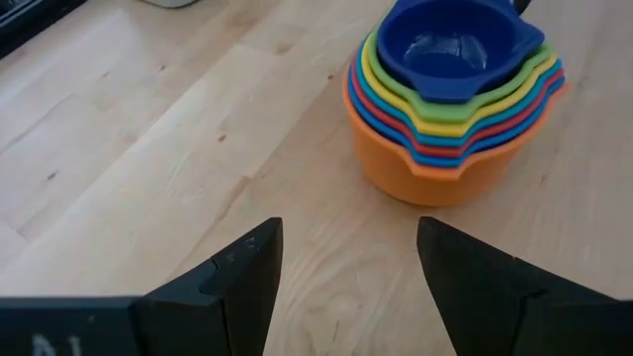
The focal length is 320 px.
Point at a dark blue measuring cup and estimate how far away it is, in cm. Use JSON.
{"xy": [456, 44], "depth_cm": 13.4}
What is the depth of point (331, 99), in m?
0.21
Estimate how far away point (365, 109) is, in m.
0.13
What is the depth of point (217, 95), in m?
0.23
